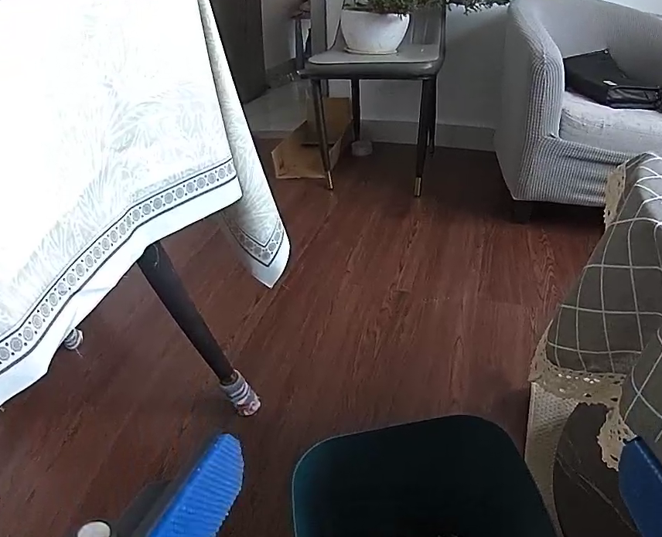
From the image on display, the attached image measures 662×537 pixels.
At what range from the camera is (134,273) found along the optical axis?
4.225 feet

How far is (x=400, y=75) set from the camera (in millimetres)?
1306

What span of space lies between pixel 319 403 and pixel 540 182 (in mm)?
817

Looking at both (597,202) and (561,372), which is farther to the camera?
(597,202)

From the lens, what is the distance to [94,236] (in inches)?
15.97

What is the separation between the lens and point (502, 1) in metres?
1.33

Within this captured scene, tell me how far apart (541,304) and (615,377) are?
671 millimetres

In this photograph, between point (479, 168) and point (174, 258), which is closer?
point (174, 258)

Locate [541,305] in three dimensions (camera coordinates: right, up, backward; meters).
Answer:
(0.474, -0.081, -1.000)

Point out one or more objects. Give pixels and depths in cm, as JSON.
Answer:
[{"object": "wood floor", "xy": [385, 332], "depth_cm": 98.8}, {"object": "bin", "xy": [424, 533], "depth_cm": 57.5}]

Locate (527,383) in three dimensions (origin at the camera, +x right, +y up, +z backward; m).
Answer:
(0.366, -0.218, -0.824)

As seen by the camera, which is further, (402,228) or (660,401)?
(402,228)

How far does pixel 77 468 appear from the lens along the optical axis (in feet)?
2.49

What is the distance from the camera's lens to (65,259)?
1.209ft

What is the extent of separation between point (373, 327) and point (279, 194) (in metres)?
0.75

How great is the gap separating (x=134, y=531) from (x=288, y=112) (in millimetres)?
2479

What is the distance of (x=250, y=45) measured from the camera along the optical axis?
8.569ft

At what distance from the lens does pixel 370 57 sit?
54.30 inches
